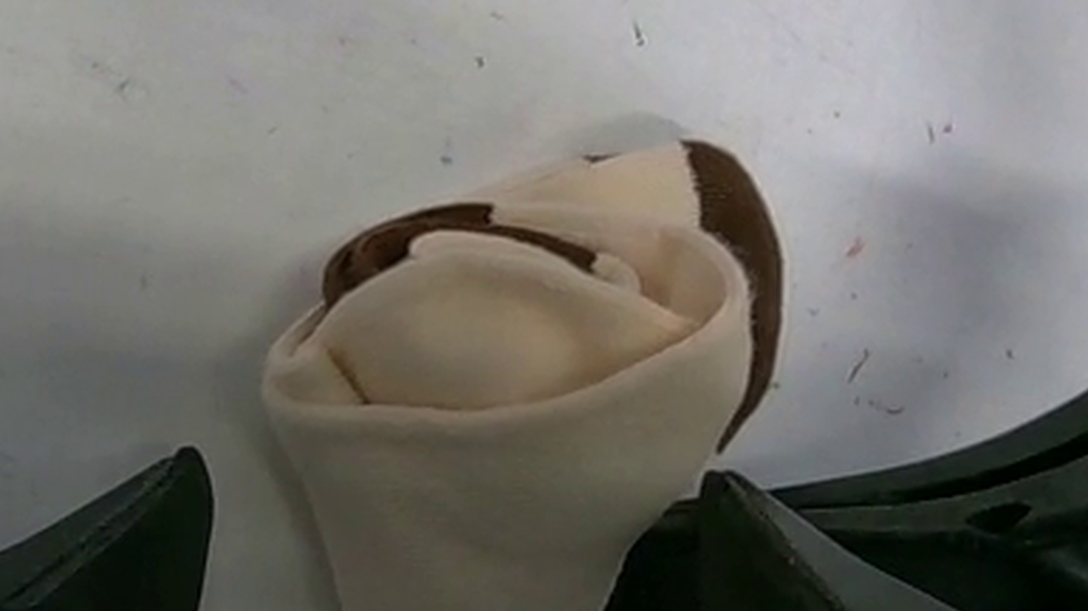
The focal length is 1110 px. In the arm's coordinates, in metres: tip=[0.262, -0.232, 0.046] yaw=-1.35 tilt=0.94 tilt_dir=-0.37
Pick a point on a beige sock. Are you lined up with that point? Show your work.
Beige sock: at (521, 366)
Going straight down, the gripper lands at: (452, 489)
Gap right in the picture ≈ 0.008 m
Gap up in the picture ≈ 0.017 m
Picture right, in the arm's axes = (cos(yaw), sin(yaw)) = (cos(-1.35), sin(-1.35)) = (0.219, -0.976)
Picture up, in the arm's axes = (-sin(yaw), cos(yaw)) = (0.976, 0.219)
Move = gap right × picture right + gap up × picture up = 0.008 × (0.219, -0.976) + 0.017 × (0.976, 0.219) = (0.018, -0.004) m
Goal = tip + move = (0.262, -0.232) + (0.018, -0.004) = (0.280, -0.236) m
Length of the move = √(0.018² + (-0.004)²) = 0.018 m
Lined up (within 0.02 m)? 0.018 < 0.02, so yes
